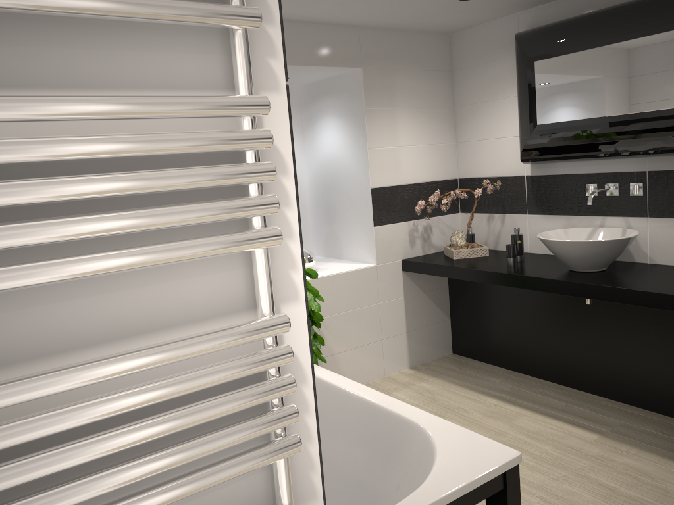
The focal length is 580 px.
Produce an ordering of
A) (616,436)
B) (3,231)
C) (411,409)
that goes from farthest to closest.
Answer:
(616,436) → (411,409) → (3,231)

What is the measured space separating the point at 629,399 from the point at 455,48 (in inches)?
109

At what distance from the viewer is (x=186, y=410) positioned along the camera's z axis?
0.57m

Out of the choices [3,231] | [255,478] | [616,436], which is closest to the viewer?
[3,231]

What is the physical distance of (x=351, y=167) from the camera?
4.32 m

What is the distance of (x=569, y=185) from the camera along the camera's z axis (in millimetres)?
3880

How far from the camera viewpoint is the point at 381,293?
14.0ft

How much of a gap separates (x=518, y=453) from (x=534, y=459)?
1420 millimetres

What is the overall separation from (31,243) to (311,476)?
17.2 inches

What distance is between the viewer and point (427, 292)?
4.54 metres

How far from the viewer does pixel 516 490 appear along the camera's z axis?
69.8 inches

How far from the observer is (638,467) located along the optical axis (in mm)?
2859

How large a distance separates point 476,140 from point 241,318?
13.4ft

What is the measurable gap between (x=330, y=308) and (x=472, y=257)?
1101mm

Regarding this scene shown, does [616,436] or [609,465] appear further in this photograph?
[616,436]

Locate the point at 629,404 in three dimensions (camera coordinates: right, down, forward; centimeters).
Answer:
(177, 104, 354)

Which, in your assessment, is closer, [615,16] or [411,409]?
[411,409]

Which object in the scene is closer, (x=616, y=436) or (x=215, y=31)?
(x=215, y=31)

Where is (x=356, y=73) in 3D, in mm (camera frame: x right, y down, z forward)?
(137, -1129, 4127)

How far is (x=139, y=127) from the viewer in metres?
0.58

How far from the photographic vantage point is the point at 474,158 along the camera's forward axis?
4.51 m

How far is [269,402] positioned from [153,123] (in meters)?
0.33

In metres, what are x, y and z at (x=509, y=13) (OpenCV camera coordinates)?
(1.19, -1.52, 4.03)
